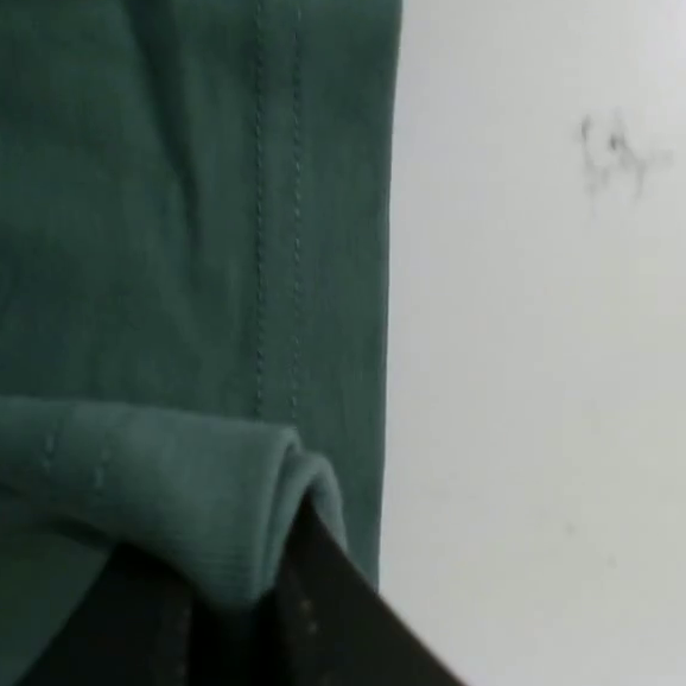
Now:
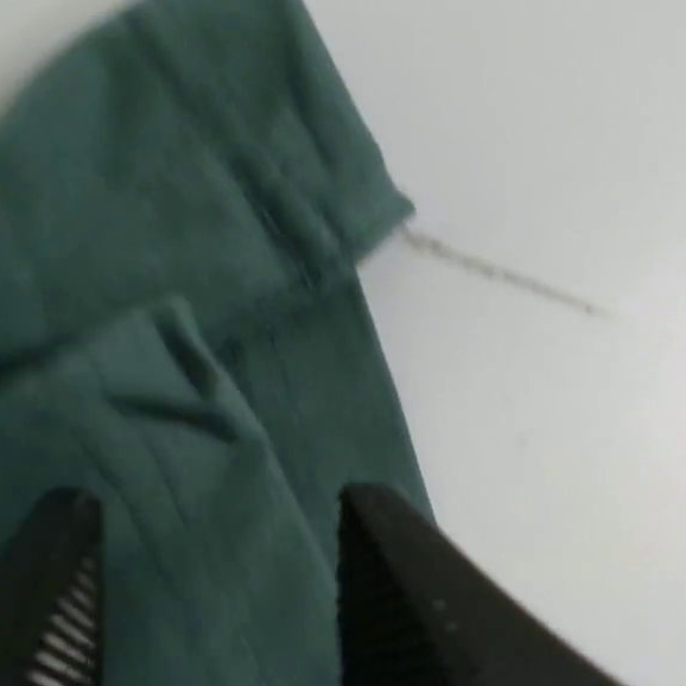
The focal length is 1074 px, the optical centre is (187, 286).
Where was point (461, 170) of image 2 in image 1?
out of view
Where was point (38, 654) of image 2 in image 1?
on the gripper
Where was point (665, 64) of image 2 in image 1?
out of view
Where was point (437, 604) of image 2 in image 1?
on the gripper
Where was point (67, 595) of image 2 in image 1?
on the gripper
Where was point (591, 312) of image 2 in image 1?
out of view
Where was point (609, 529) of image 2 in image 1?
out of view
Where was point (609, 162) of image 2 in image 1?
out of view
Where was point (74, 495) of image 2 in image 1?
on the gripper
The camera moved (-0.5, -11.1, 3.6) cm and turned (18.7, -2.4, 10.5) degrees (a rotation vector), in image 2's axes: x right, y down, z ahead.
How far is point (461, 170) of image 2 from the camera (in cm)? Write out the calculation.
Same point in image 1: out of view, so can't triangulate
Estimated depth ~ 17.7 cm
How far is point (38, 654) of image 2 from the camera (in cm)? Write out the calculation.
Same point in image 1: it moves with the camera, so can't triangulate
Estimated depth ~ 8.2 cm
